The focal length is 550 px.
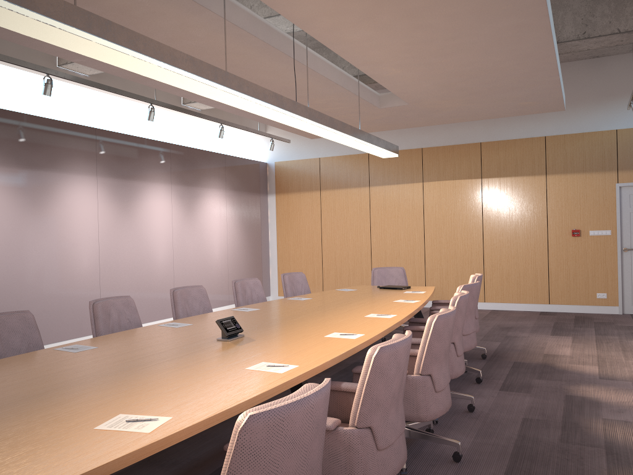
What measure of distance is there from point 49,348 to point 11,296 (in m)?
3.61

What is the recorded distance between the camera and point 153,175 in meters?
8.81

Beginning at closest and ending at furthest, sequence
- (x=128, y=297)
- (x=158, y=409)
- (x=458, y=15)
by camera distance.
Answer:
(x=158, y=409) < (x=458, y=15) < (x=128, y=297)

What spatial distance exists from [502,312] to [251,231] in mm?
5123

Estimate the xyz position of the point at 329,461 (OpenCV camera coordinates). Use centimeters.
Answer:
(6, 98, 241)

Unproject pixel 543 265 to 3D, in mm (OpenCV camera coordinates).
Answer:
(3941, 478, 9535)

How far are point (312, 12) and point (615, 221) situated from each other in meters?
7.15

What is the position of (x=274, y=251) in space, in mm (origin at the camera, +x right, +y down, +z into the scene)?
(-921, 303, 11930)

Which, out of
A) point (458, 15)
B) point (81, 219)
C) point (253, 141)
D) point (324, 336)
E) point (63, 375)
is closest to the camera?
point (63, 375)

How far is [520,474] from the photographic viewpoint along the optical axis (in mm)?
3230

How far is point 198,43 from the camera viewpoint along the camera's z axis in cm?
467

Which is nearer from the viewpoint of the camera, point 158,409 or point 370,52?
point 158,409

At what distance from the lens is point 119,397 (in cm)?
240

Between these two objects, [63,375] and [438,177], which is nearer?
[63,375]

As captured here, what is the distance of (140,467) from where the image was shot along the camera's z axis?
3.46 meters

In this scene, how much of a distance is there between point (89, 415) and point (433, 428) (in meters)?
2.63

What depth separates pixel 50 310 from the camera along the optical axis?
7.07 meters

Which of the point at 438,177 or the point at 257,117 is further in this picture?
the point at 438,177

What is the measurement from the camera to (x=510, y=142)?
9738mm

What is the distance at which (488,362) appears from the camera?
6.00 meters

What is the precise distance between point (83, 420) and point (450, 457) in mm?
2337

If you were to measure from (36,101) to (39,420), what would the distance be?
20.9 feet

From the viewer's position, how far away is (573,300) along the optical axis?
9338mm
